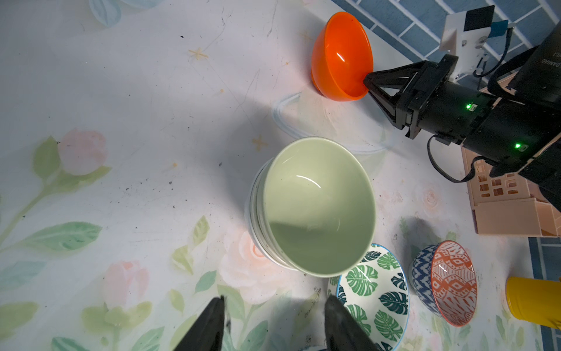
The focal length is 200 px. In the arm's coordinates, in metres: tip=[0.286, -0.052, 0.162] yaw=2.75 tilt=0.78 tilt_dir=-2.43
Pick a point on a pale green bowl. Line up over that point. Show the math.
Pale green bowl: at (318, 194)
Going straight down, the gripper lands at: (221, 259)
Gap right in the image ≈ 0.094 m
Gap up in the image ≈ 0.068 m
Image right, in the arm's axes = (cos(yaw), sin(yaw)) = (cos(2.75), sin(2.75)) = (-0.924, 0.382)
Image up, in the arm's axes = (-sin(yaw), cos(yaw)) = (-0.382, -0.924)
Move = gap right * image right + gap up * image up = 0.094 * (-0.924, 0.382) + 0.068 * (-0.382, -0.924) = (-0.113, -0.027) m
Target = tip + move = (0.286, -0.052) + (-0.113, -0.027) = (0.173, -0.079) m
Distance to move = sqrt((-0.113)^2 + (-0.027)^2) = 0.116 m
Lined up to begin with (within 0.02 m)? 0.116 >= 0.02, so no
